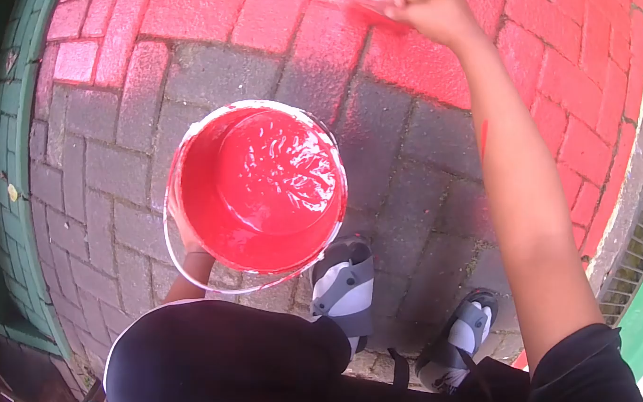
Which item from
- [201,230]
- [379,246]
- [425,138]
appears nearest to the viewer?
[201,230]

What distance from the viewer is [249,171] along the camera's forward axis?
379mm

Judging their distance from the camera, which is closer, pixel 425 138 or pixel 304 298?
pixel 425 138

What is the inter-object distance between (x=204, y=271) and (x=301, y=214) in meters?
0.202

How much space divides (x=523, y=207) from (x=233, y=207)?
0.360m

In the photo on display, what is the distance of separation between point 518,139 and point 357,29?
0.970 ft

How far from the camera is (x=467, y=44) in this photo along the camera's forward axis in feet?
0.801

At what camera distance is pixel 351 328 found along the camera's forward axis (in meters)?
0.475

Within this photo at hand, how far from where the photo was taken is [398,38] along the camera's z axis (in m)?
0.395

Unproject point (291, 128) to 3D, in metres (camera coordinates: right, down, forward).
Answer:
(-0.040, -0.091, 0.358)

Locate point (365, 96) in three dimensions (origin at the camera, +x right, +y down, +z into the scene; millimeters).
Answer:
(64, -162, 425)

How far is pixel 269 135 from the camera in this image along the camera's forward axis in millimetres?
363

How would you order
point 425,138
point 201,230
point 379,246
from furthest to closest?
point 379,246 > point 425,138 > point 201,230

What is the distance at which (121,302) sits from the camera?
1.938 ft

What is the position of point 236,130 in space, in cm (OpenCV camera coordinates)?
(-11.3, -9.1, 36.2)

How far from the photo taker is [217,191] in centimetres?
38.3

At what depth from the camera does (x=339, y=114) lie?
0.434 meters

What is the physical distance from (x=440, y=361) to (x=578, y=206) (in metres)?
0.465

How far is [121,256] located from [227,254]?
1.408 ft

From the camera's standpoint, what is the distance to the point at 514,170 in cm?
23.5

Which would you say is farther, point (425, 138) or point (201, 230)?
point (425, 138)

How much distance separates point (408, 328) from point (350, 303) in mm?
184
